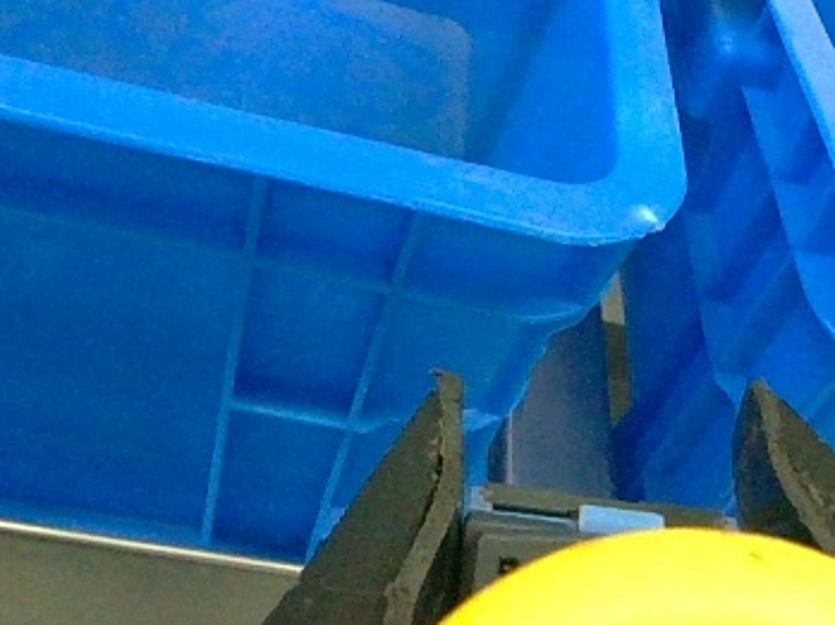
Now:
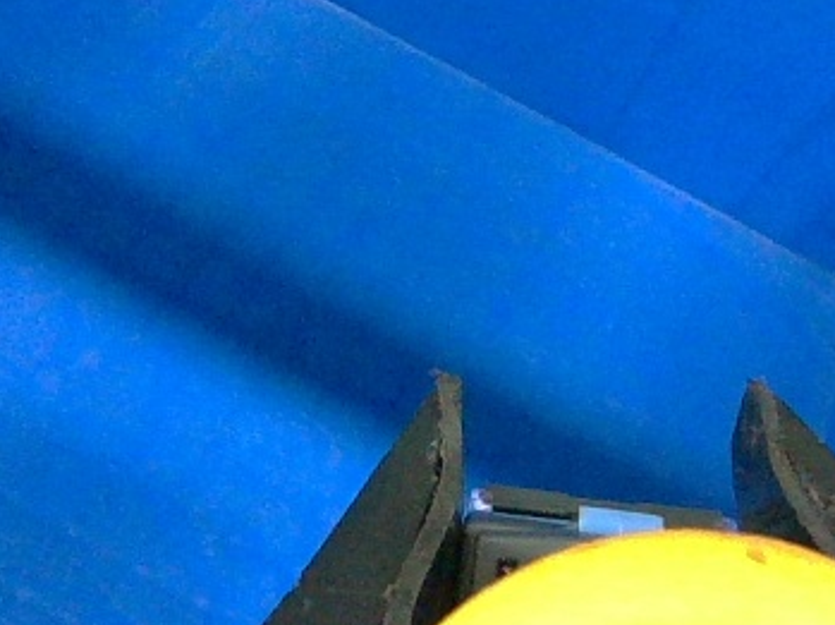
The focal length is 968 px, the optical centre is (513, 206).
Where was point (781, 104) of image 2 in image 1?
out of view
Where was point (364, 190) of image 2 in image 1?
[16, 14]
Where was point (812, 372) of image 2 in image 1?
[442, 83]
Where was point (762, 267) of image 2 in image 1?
[384, 24]
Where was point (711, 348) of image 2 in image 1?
[354, 78]
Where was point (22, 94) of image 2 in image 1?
out of view
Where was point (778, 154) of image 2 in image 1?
out of view
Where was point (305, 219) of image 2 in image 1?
out of view
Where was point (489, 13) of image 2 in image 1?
out of view
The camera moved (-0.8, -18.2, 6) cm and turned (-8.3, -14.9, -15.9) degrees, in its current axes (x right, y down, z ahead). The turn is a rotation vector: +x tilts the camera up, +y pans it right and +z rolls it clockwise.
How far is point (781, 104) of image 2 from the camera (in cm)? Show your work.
In image 1: out of view, so can't triangulate
Depth by eye ≈ 35.3 cm
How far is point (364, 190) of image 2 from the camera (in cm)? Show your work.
In image 1: (16, 14)
Lens distortion: small
Without the rotation = (16, 14) rotated by (8.3, 14.9, 15.9) degrees = (370, -205)
Disparity in y = -205 − 190 = -395 px
Pixels from centre = -205 − 206 = -411 px
Depth = (focal length × move down − pixels from centre × move ahead) ÷ disparity = (968 × (-18.2) − (-411) × 6) ÷ (-395) = (-17617.6 − (-2466)) ÷ (-395) = -15151.6 ÷ (-395) = 38.4 cm
